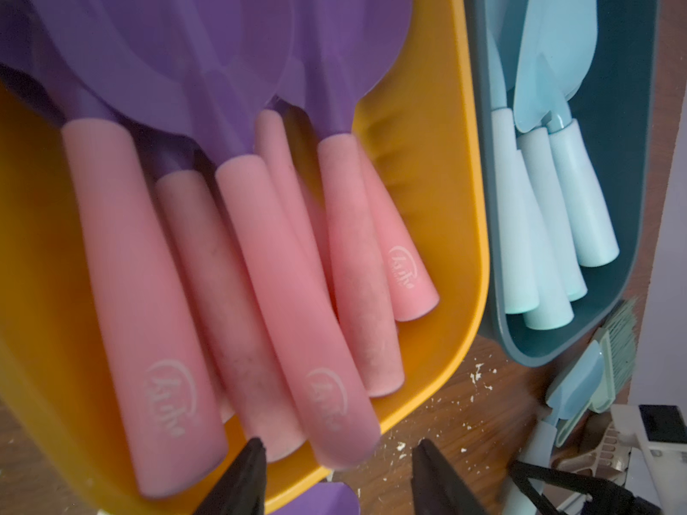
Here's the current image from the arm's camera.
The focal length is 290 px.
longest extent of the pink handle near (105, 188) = 104 millimeters
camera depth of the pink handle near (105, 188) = 86 millimeters
